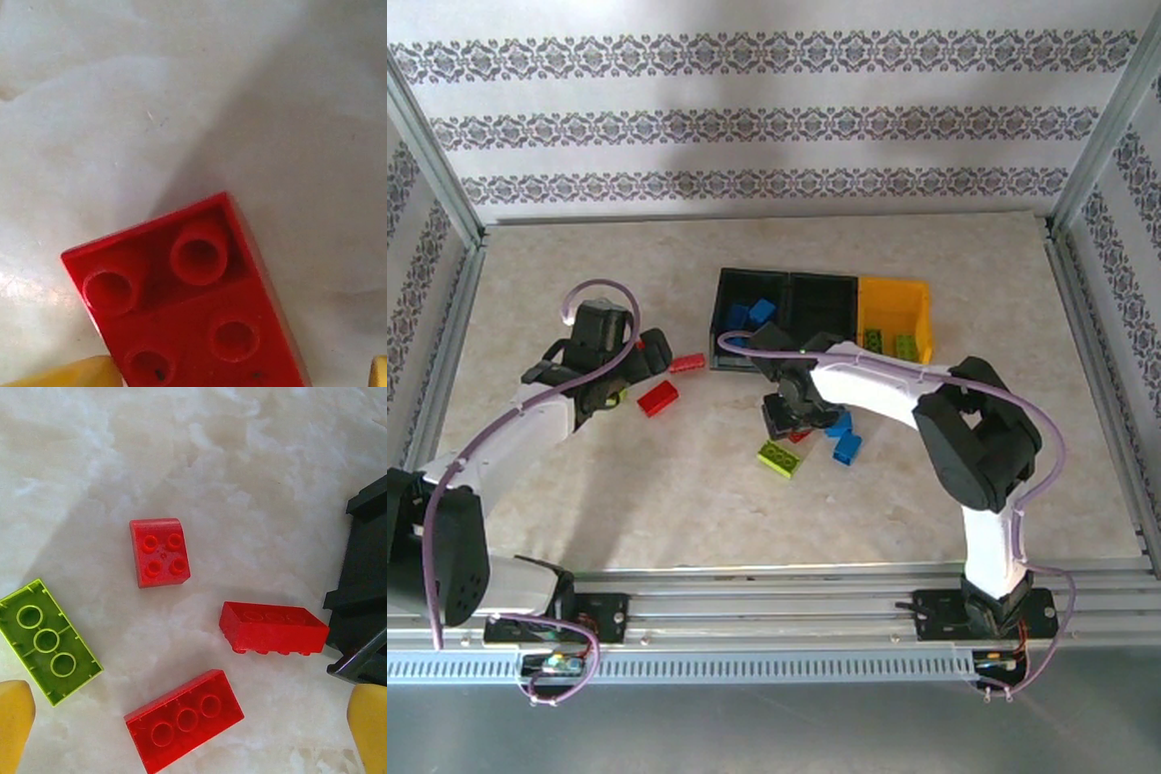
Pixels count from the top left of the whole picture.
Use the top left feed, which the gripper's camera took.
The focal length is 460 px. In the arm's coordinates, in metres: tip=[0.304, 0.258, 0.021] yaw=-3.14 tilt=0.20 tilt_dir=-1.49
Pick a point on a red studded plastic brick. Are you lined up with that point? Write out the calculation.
Red studded plastic brick: pixel (204, 341)
Spot straight below the gripper: (246, 378)
Error right in the picture ≈ -0.007 m
Error up in the picture ≈ 0.013 m
Picture right, in the arm's axes = (cos(yaw), sin(yaw)) = (cos(-3.14), sin(-3.14)) = (-1.000, -0.002)
Picture up, in the arm's axes = (-sin(yaw), cos(yaw)) = (0.002, -1.000)
Move = error right × picture right + error up × picture up = -0.007 × (-1.000, -0.002) + 0.013 × (0.002, -1.000) = (0.007, -0.013) m
New position = tip + move = (0.304, 0.258) + (0.007, -0.013) = (0.311, 0.245) m
Length of the move = √(0.007² + (-0.013)²) = 0.015 m
Lined up (within 0.02 m)? 0.015 < 0.02, so yes
